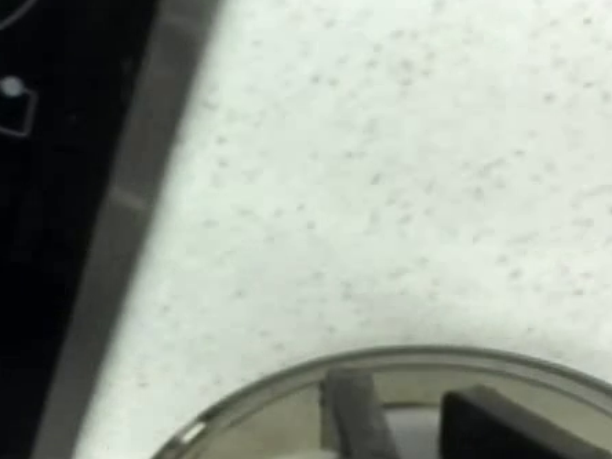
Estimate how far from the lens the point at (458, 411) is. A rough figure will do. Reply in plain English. The distance between the camera and the point at (458, 411) comes out to 0.16 meters.
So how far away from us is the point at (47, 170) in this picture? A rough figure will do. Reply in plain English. The image puts the point at (47, 170) at a depth of 0.21 meters.
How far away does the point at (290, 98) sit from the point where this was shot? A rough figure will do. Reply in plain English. As far as I can tell, the point at (290, 98) is 0.21 meters from the camera.
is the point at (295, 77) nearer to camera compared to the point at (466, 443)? No.
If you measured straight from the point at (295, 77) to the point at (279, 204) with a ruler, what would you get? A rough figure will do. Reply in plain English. The estimated distance from the point at (279, 204) to the point at (295, 77) is 0.03 meters.
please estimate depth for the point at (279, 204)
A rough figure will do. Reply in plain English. The scene depth at the point at (279, 204) is 0.22 meters.
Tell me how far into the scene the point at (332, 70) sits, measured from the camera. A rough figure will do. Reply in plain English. The z-distance from the camera to the point at (332, 70) is 0.21 meters.
